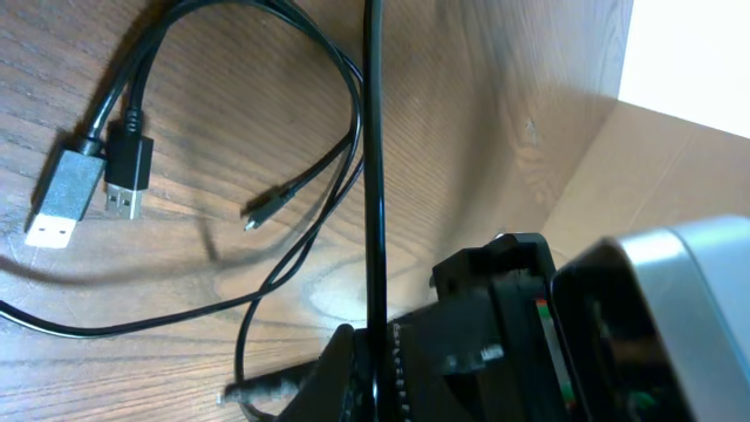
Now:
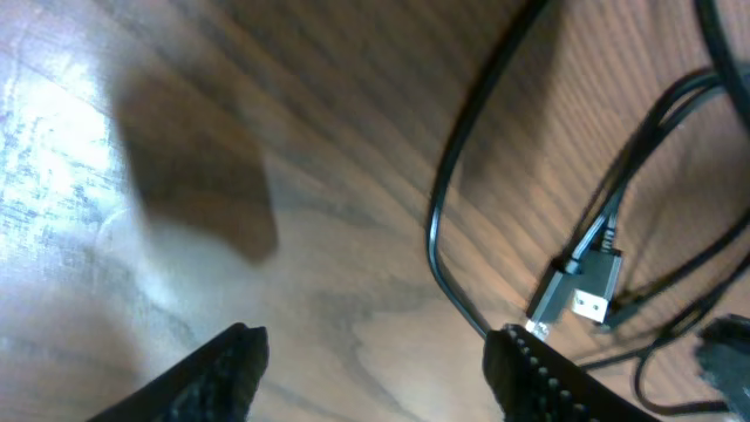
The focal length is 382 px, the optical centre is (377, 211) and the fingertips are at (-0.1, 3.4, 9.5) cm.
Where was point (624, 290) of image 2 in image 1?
[274, 186]
